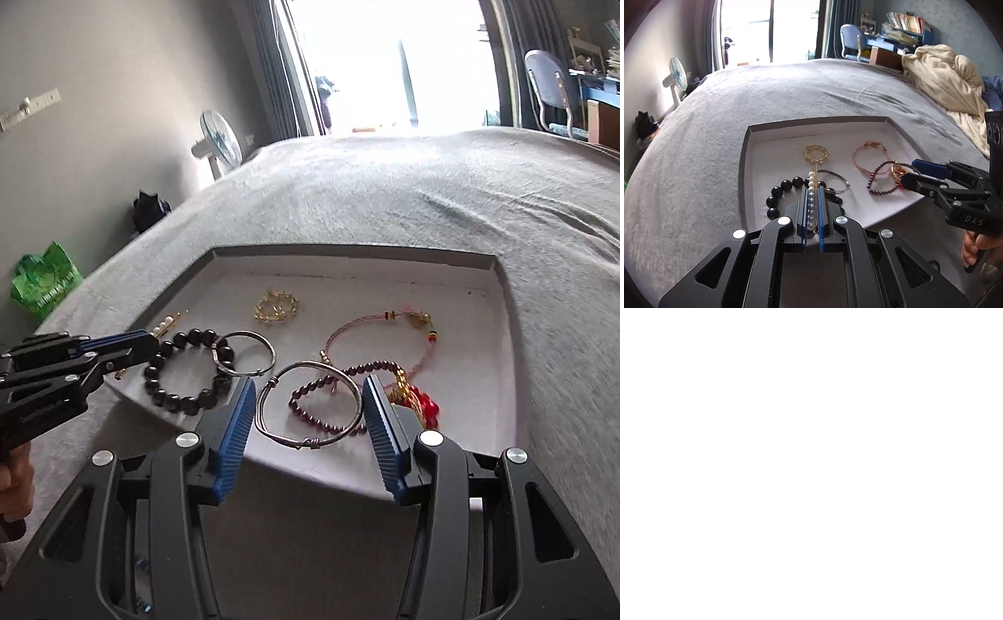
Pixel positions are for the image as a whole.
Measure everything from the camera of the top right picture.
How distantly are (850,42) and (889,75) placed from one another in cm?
59.6

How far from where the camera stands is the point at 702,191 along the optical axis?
0.160 metres

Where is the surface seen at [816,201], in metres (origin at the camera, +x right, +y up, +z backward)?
(0.002, -0.035, -0.109)

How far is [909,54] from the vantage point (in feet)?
2.511

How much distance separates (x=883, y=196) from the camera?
0.609 ft

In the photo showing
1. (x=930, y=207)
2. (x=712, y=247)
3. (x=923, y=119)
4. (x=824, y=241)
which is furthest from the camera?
(x=923, y=119)

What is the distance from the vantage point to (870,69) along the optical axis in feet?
2.720

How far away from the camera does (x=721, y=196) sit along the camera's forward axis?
0.162 m

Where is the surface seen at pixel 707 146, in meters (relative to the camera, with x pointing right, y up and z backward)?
(-0.202, 0.019, -0.222)

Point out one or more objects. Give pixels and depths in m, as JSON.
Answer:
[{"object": "pearl-and-gold pin", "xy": [811, 189], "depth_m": 0.122}]

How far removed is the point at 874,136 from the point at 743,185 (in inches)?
10.13

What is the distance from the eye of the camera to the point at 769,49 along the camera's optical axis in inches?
73.79

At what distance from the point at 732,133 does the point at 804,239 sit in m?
0.256

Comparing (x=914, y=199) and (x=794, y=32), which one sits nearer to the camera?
(x=914, y=199)

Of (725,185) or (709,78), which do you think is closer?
(725,185)

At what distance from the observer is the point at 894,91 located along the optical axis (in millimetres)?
592

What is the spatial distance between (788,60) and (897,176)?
8.717 ft

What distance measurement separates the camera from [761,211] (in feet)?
0.511
